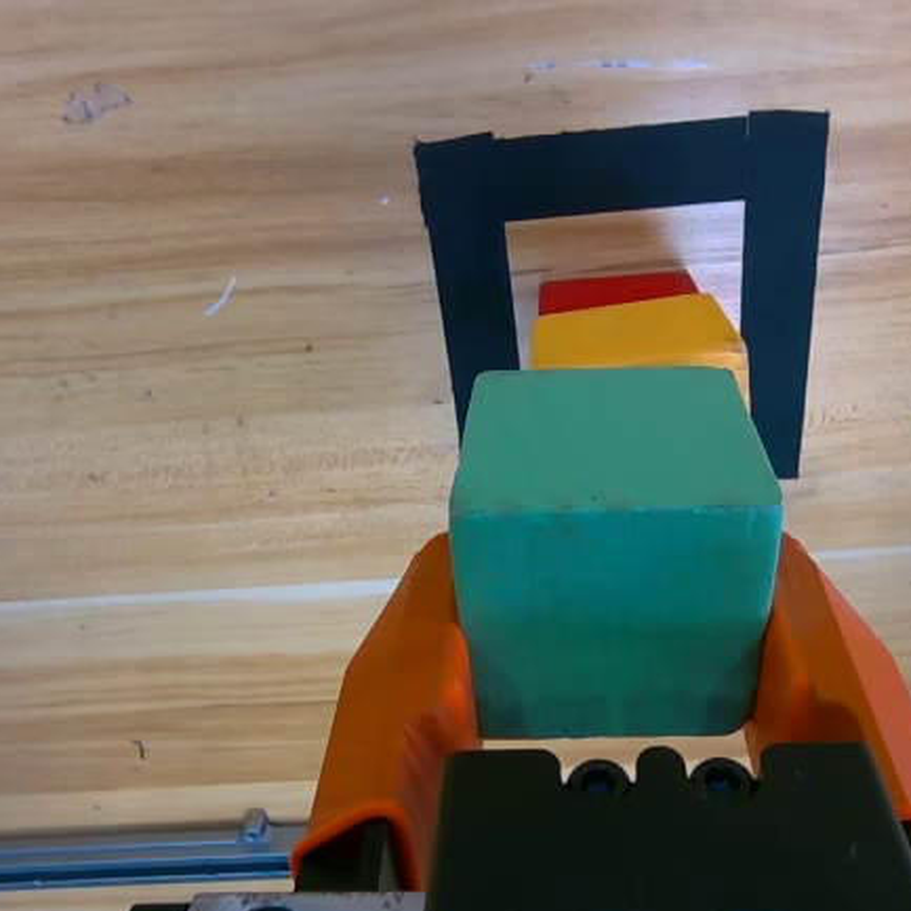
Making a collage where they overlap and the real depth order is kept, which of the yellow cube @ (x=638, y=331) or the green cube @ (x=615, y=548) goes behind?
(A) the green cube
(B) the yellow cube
B
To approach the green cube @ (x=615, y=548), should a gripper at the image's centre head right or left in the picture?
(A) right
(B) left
A
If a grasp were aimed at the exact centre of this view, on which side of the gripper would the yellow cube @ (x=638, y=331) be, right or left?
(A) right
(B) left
A
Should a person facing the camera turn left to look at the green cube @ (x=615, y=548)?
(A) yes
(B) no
A
